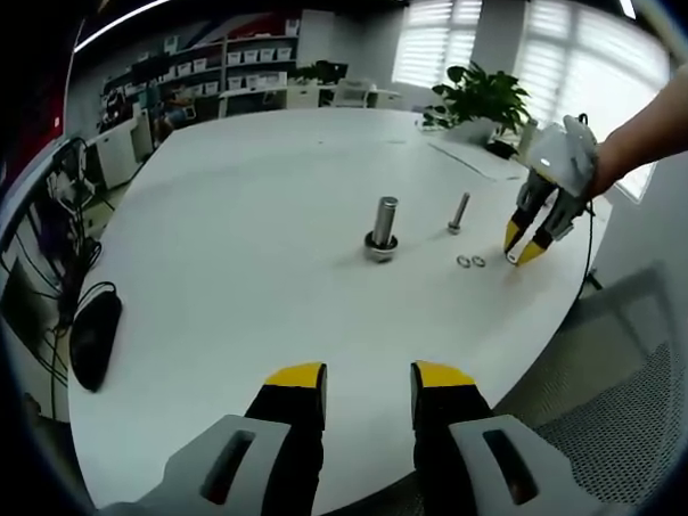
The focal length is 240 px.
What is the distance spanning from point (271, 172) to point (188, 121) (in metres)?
5.232

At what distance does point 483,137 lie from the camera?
80.4 centimetres

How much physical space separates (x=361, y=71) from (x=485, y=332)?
5528mm

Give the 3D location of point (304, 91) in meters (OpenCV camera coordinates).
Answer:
(-0.539, -2.087, 2.491)

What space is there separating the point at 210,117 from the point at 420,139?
514.9 cm

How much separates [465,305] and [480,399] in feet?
0.557

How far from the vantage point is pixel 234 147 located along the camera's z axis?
0.518 metres

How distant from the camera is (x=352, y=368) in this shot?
17.3 centimetres

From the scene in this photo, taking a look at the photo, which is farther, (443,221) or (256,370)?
(443,221)

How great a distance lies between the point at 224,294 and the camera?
21.3 centimetres

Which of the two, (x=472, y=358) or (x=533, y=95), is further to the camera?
(x=533, y=95)

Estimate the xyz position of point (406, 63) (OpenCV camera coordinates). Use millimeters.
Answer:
(1119, -3824, 3462)

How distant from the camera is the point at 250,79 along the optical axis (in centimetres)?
407.6

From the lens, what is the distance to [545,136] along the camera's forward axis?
0.154 meters

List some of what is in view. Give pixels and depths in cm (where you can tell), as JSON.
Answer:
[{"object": "black mouse", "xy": [95, 335]}, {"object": "potted plant", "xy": [484, 99], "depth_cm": 67.2}]

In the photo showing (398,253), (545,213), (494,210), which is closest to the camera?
(398,253)

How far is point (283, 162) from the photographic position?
445 mm

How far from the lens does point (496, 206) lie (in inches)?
15.57
